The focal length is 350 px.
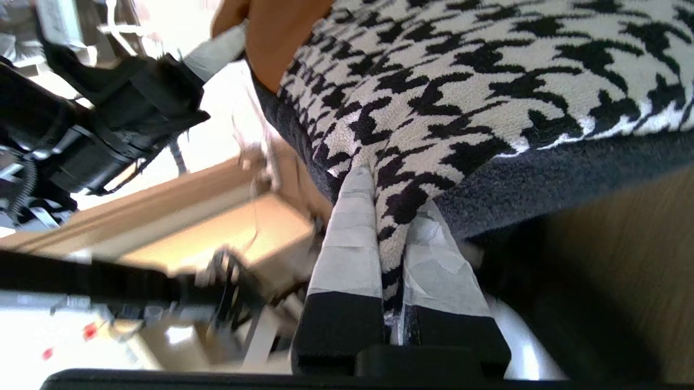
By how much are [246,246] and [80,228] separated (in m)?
0.658

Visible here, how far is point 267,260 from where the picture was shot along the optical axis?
5.186ft

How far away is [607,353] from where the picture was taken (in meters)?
0.451

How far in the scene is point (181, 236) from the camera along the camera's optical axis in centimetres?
163.7

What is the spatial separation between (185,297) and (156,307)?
0.054 metres

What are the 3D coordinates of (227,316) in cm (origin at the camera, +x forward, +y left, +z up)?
(72.8, 24.7, -25.4)

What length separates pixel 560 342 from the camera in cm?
41.4

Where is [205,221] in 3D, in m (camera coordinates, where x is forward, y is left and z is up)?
(1.717, 0.694, -0.130)

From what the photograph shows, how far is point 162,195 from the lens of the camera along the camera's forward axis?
1.559m

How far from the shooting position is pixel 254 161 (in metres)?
1.779

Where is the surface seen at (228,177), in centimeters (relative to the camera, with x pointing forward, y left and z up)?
(172.1, 58.0, 8.3)

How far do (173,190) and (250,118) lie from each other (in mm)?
485

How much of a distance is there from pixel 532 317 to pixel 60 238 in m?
1.642

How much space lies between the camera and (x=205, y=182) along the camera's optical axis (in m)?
1.661

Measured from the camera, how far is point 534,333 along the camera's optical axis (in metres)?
0.419

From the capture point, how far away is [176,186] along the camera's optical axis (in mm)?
1606

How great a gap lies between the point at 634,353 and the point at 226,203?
5.363 feet
